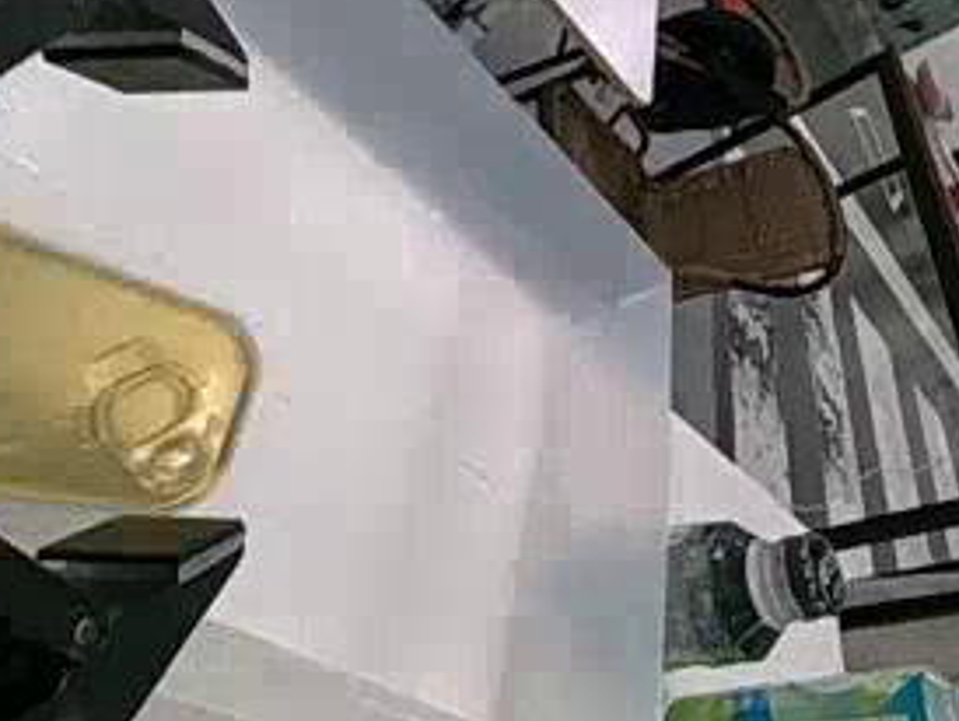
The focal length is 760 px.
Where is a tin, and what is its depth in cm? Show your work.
Position in the image: (106, 376)
Opposite edges: (90, 507), (106, 266)
Size in pixels = √((106 - 90)² + (507 - 266)²) = 242 px
Real size ≈ 7.9 cm
Depth = focal length × real size / size in pixels = 760 × 7.9 / 242 = 24.8 cm
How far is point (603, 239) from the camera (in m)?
0.419
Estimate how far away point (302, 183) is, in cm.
35.0
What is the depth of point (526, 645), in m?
0.340
